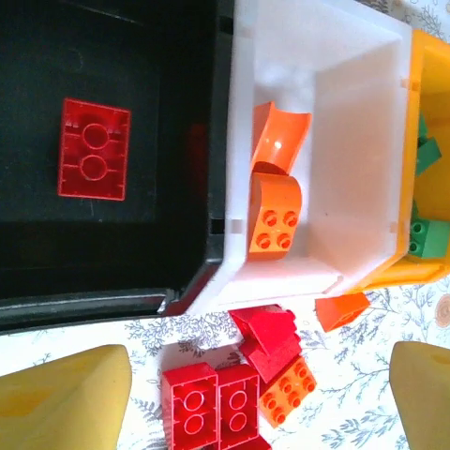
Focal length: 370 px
### Suppose another picture is butted against this photo's left edge. Is the red lego located at <95, 130> nearer that shared border than the opposite edge?
yes

### Compared with the orange brick located at <284, 396>, does the red lego located at <95, 130> have more room between it and the photo's top edge?
no

### If the column index for the red lego located at <95, 130> were accidentally copied from the orange brick located at <284, 396>, would it be too small or too large, with columns numbered left to right?
too large

